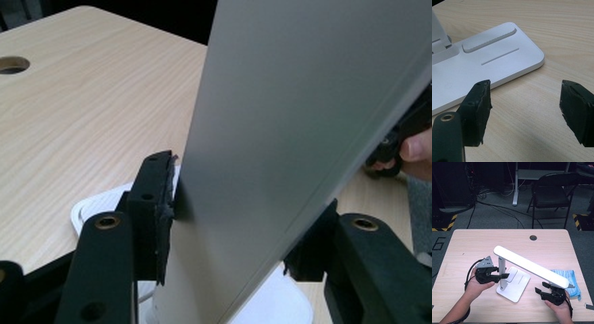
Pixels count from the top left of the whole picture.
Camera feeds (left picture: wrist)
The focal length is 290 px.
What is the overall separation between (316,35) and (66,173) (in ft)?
0.889

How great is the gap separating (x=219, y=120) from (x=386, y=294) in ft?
0.174

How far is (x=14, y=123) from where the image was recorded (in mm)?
301

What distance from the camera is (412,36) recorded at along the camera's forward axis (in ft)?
0.138

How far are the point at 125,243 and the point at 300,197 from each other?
0.128 feet

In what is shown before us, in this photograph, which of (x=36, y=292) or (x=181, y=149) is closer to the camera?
(x=36, y=292)

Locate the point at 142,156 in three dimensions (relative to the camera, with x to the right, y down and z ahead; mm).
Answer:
(-78, -6, 303)

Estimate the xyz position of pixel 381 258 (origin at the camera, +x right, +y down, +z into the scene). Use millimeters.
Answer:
(34, 20, 63)

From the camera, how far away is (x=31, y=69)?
37.6cm

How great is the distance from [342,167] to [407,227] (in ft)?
1.010

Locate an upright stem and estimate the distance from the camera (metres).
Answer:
(285,121), 0.062 metres

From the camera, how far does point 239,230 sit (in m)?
0.081

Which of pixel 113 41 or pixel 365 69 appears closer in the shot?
pixel 365 69

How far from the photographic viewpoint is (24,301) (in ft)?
0.191

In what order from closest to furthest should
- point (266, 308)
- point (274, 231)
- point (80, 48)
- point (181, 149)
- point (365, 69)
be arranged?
point (365, 69) < point (274, 231) < point (266, 308) < point (181, 149) < point (80, 48)

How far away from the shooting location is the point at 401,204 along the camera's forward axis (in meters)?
0.327

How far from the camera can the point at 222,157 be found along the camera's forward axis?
83 millimetres

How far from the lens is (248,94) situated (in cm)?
7.0
